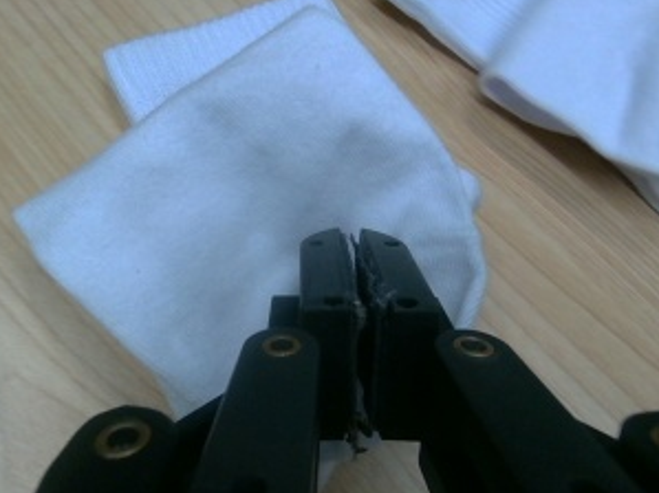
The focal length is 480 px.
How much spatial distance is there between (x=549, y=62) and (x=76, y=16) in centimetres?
13.8

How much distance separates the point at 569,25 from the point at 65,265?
152 mm

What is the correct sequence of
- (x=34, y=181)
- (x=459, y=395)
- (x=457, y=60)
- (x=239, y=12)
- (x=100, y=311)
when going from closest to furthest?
(x=459, y=395)
(x=100, y=311)
(x=34, y=181)
(x=239, y=12)
(x=457, y=60)

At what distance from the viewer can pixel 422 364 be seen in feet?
0.245

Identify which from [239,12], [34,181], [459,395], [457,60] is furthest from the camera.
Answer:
[457,60]

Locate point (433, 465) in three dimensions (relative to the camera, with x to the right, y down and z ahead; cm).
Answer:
(1.5, 3.3, 7.2)

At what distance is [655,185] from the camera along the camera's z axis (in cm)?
14.7

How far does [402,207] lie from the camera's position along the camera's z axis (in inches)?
3.96

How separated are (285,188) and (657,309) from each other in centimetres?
11.2

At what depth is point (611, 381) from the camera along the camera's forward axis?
126 millimetres

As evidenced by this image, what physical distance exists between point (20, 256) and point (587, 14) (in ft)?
0.560

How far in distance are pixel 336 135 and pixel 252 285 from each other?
3.5cm

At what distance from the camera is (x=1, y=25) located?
12.8cm

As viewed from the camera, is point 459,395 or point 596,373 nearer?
point 459,395

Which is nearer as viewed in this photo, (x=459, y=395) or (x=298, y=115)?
(x=459, y=395)

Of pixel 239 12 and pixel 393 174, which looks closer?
pixel 393 174

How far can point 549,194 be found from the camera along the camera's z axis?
0.146 metres

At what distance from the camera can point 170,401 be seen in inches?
3.37

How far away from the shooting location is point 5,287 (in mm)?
102

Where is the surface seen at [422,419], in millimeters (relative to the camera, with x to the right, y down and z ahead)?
(14, 27, 76)

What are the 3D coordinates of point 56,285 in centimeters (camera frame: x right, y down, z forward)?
(-6.2, 0.9, 10.5)

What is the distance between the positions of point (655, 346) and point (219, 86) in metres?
0.130

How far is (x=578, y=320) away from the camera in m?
0.131
